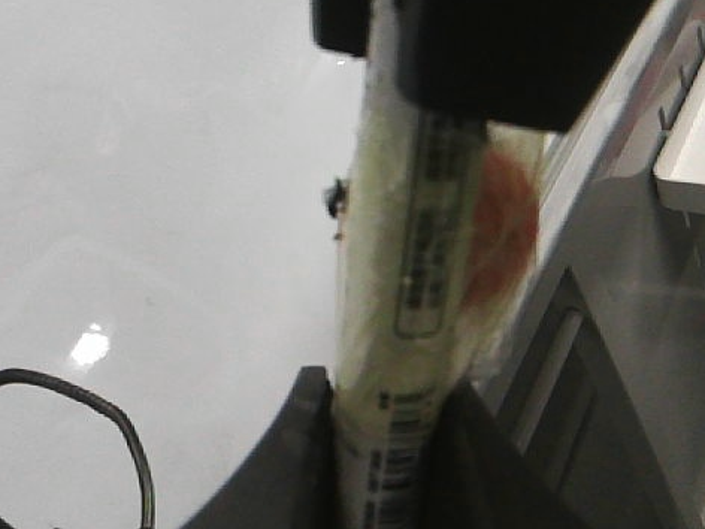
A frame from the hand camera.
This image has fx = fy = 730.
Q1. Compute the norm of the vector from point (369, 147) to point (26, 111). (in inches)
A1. Straight line: 6.1 in.

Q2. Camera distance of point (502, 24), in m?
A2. It's 0.067 m away.

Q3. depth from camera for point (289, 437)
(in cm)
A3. Looks like 9.1 cm.

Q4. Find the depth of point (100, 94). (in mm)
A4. Around 217 mm.

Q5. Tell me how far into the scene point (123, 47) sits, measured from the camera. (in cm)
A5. The camera is 22.2 cm from point (123, 47).

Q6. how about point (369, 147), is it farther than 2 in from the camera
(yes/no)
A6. Yes

